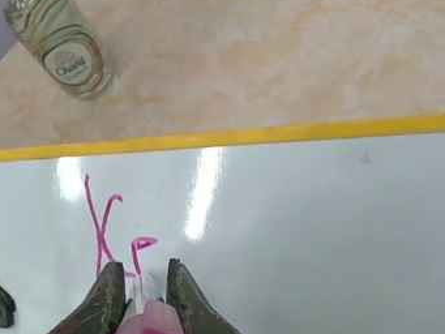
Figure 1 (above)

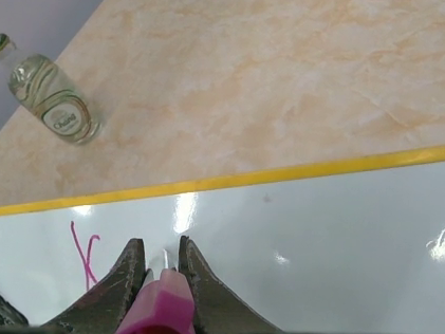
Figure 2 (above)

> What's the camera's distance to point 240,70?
52.1 cm
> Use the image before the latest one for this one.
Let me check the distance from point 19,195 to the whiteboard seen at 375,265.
15.8 cm
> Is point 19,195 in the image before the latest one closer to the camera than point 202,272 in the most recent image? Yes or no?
no
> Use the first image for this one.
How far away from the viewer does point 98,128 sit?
51.9 cm
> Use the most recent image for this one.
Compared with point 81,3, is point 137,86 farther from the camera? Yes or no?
no
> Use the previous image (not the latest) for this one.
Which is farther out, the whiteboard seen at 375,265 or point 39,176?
point 39,176
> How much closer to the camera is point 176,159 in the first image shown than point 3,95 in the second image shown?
49.9 cm
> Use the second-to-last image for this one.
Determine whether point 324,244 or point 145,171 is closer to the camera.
point 324,244
